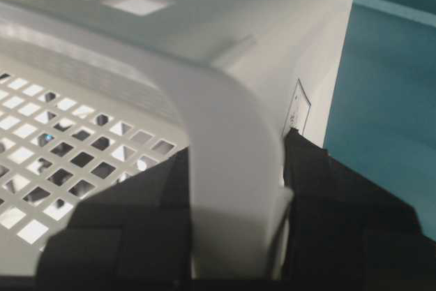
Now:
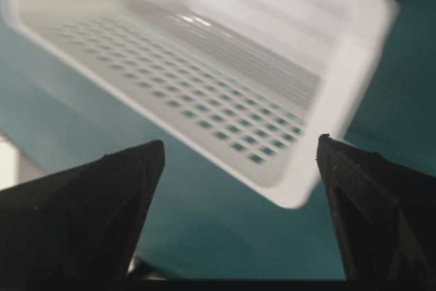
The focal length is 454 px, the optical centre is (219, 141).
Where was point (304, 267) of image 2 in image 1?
out of view
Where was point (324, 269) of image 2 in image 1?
out of view
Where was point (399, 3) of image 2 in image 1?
out of view
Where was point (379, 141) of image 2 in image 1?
out of view
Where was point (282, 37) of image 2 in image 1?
out of view
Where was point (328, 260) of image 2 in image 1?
out of view
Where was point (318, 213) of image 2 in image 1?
out of view
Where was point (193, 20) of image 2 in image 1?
out of view
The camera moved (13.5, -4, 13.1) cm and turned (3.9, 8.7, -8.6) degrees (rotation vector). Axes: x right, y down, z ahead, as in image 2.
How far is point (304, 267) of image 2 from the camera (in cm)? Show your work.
Same point in image 1: out of view, so can't triangulate
Depth by eye ≈ 43.2 cm
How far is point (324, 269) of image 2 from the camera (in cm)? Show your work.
Same point in image 1: out of view, so can't triangulate
Depth by eye ≈ 42.0 cm
